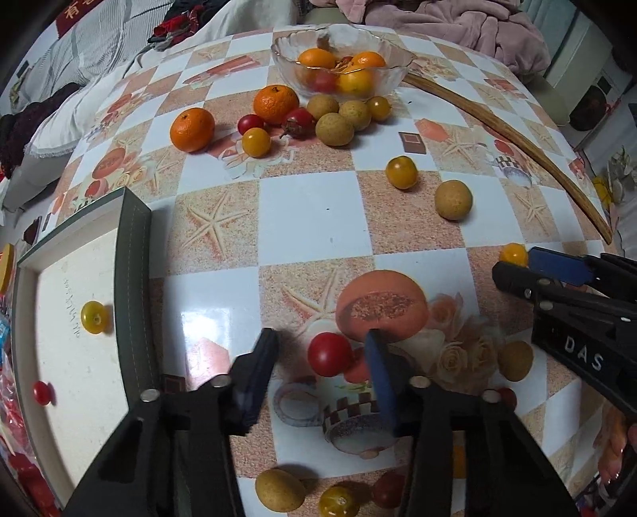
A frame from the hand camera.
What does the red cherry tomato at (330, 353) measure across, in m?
The red cherry tomato at (330, 353): about 0.022 meters.
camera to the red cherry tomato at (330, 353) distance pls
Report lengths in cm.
Roughly 10.8 centimeters from the viewpoint.
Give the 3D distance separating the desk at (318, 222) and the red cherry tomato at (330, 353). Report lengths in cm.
7.8 centimeters or so.
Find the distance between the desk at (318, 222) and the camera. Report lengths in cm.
It's about 14.6 centimeters away.
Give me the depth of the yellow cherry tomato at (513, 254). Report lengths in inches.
I'd estimate 4.9 inches.
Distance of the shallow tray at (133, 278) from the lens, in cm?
That's 11.5 centimeters.
